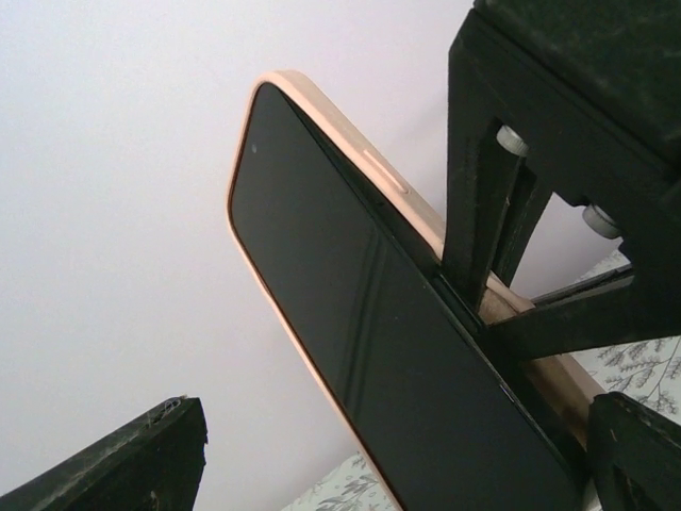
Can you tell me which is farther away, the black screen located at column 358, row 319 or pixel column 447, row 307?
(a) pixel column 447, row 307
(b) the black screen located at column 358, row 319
b
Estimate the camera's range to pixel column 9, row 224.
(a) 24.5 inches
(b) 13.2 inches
b
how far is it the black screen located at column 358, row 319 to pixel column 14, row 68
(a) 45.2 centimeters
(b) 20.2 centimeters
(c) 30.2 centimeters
c
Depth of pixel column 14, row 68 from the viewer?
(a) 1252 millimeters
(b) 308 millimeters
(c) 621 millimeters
b
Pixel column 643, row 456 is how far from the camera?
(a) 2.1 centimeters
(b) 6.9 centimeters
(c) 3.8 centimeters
b
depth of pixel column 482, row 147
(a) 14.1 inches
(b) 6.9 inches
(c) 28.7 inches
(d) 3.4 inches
d
